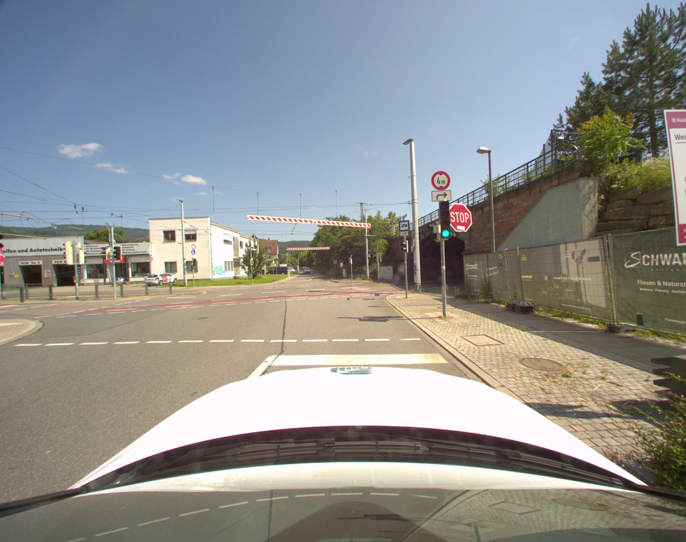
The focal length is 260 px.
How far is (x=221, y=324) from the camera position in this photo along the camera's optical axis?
7.59 meters

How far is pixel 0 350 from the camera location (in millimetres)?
5213

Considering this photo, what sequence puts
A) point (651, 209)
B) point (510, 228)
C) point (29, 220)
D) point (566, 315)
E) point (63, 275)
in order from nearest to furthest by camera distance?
point (566, 315), point (651, 209), point (510, 228), point (29, 220), point (63, 275)

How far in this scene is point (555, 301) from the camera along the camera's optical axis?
22.5ft

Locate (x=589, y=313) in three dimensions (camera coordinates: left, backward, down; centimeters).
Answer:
(-554, -587, 100)

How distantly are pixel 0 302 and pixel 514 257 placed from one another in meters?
27.5

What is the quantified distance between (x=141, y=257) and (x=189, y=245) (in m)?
6.70

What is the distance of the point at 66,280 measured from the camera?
43065mm

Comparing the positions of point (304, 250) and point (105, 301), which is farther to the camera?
point (304, 250)

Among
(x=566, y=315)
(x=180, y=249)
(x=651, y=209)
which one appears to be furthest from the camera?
(x=180, y=249)

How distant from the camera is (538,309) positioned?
7998mm

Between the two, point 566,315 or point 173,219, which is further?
point 173,219

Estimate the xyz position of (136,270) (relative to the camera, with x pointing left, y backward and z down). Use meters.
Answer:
(29.76, -36.21, 0.17)

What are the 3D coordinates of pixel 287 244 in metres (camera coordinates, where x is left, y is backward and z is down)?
(7.53, -31.95, -3.01)

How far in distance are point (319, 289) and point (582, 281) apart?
53.2 ft

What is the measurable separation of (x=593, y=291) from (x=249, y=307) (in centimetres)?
1122

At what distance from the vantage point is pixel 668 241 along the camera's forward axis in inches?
91.7

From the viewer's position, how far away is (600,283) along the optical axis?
5538mm

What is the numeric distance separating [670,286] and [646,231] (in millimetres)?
6537

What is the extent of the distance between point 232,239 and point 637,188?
44.7m

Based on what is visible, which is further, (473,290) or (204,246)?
(204,246)

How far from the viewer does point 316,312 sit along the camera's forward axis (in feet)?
31.7

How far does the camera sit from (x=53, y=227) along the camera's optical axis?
16.4m
